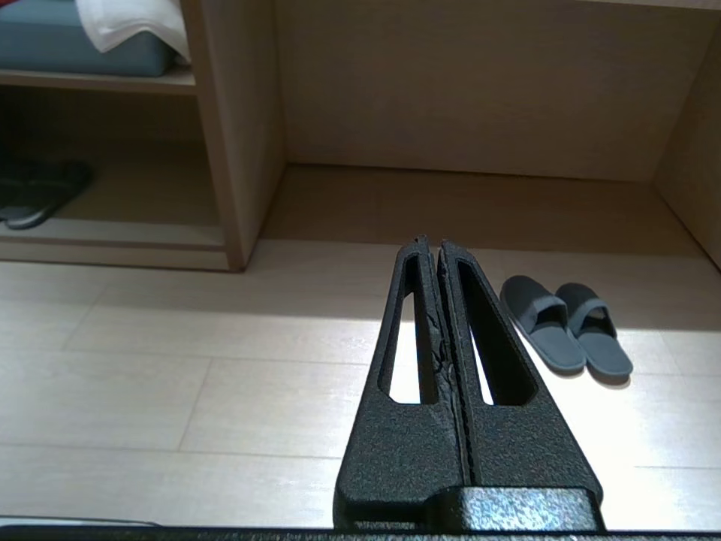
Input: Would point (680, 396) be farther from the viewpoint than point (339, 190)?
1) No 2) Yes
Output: 1)
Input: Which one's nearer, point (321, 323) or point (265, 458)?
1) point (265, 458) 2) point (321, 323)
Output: 1)
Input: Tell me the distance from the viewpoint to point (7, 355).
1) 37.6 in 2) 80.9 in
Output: 1)
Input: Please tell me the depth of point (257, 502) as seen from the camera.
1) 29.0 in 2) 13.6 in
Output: 1)
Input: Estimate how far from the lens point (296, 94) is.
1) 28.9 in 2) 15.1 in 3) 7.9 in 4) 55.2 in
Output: 4)
